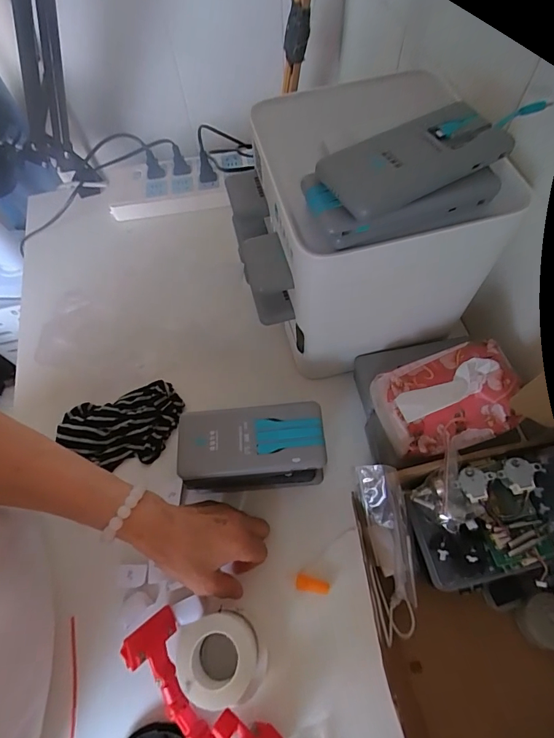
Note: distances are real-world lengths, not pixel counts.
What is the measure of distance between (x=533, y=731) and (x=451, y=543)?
0.162 m

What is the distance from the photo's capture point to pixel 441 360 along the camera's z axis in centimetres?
43.3

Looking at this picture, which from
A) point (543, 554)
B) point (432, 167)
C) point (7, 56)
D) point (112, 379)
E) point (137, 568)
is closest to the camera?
point (432, 167)

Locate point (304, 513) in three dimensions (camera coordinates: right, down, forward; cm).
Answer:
(3.1, 16.1, 44.3)

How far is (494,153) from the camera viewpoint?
308 millimetres

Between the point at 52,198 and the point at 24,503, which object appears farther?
the point at 52,198

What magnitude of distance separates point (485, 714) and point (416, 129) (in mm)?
496

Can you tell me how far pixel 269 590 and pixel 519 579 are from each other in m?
0.243

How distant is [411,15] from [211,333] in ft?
1.731

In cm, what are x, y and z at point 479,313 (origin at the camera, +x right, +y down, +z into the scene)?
(23.7, -6.5, 46.8)

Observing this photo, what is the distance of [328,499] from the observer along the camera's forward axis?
44.6cm

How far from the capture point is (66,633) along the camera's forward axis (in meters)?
0.399

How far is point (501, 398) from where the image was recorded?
385 mm

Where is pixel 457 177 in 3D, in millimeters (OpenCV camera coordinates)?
(137, -145, 301)

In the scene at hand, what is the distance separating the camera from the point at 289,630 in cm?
39.2

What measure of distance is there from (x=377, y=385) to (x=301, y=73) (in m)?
0.590

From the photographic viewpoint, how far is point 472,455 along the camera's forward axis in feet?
1.259

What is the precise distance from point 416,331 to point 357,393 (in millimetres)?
102

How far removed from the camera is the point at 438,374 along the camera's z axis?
429 mm

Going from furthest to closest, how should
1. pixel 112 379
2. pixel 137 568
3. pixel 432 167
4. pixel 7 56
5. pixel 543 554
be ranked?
pixel 7 56 → pixel 112 379 → pixel 137 568 → pixel 543 554 → pixel 432 167

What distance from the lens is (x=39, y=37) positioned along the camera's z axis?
0.540 m

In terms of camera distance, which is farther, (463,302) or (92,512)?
(463,302)

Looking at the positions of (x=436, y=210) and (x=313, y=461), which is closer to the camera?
(x=436, y=210)
